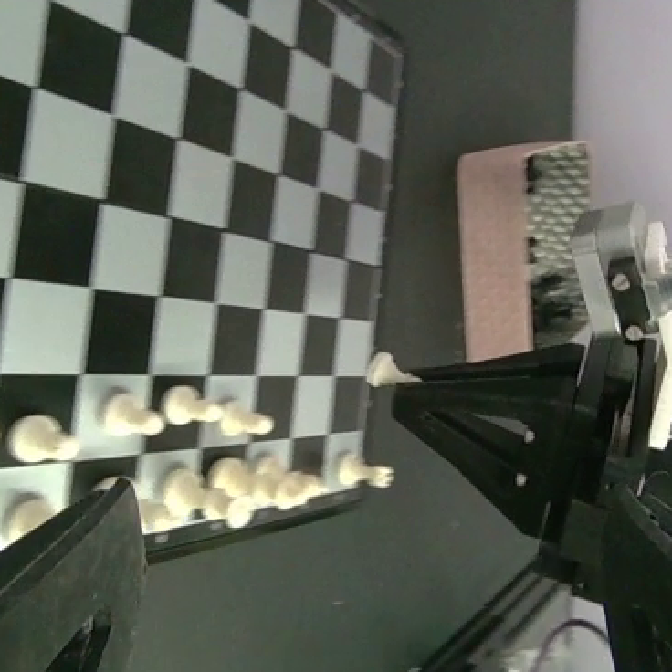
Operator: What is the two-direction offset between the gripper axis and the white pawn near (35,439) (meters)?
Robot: It's 0.115 meters left and 0.079 meters down in the gripper's frame.
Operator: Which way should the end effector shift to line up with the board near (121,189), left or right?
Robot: For the board near (121,189), it's left.
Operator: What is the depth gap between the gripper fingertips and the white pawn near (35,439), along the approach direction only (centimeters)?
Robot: Approximately 12.0 centimeters.
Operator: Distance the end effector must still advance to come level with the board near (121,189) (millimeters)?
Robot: Estimated 186 millimeters.
